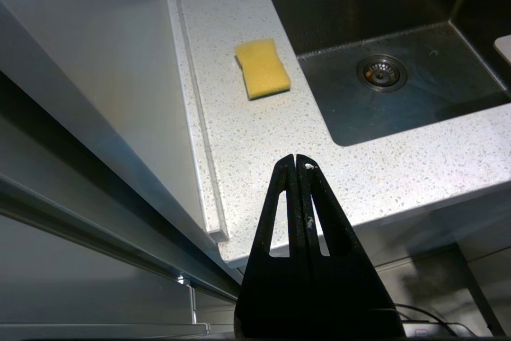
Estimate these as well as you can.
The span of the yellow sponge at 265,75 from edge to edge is 5.3 centimeters.
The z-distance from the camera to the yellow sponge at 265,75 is 41.8 centimeters.
